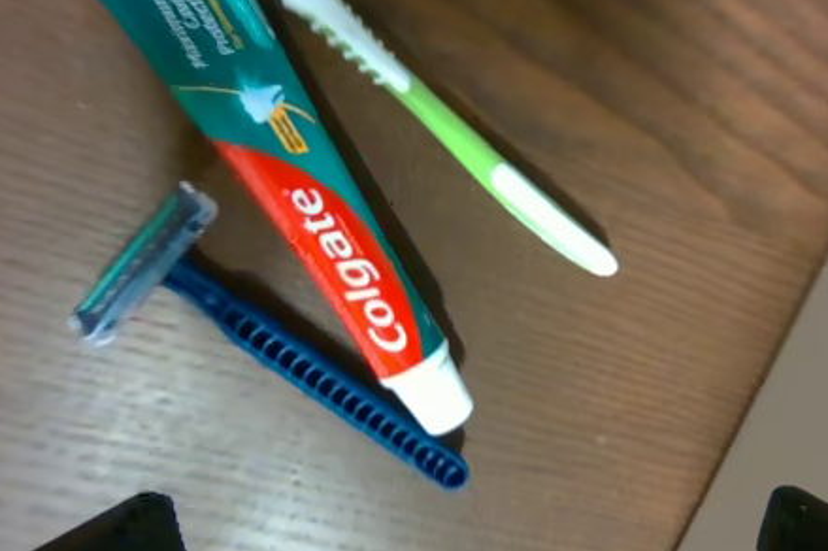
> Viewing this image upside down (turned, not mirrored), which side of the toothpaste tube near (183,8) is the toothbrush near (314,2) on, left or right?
left
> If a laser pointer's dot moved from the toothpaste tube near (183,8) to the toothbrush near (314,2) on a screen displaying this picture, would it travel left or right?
right
